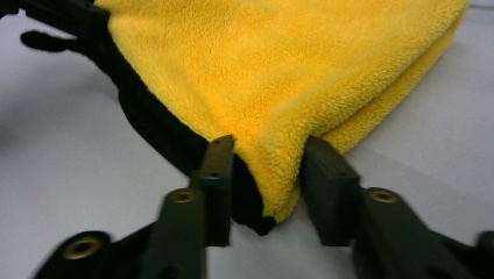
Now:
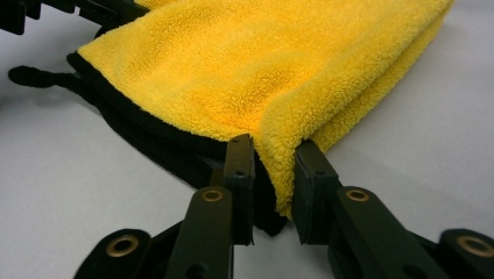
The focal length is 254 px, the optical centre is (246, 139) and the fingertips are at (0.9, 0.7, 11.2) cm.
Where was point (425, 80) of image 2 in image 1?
[436, 95]
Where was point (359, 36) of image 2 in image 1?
[361, 55]
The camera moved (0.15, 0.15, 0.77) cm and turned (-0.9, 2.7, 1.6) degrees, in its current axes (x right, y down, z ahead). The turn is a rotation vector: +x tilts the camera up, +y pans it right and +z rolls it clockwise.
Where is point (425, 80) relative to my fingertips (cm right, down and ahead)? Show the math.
In image 1: (436, 95)
Lens distortion: small
With the camera's turn undone = (436, 95) rotated by (0.9, -2.7, -1.6) degrees = (417, 87)
Shift in x = 417 - 425 = -8 px, too small to triangulate
Depth by eye ≈ 11.8 cm
Right of the camera = (x - centre x) * depth / focal length = (425 - 246) * 11.8 / 254 = 8.3 cm
Down from the camera = (y - centre y) * depth / focal length = (80 - 139) * 11.8 / 254 = -2.7 cm
From the fingertips = (right, down, depth) - fingertips = (8.3, -2.7, 11.8) - (0.9, 0.7, 11.2) = (7.4, -3.4, 0.6) cm
Between the fingers? no
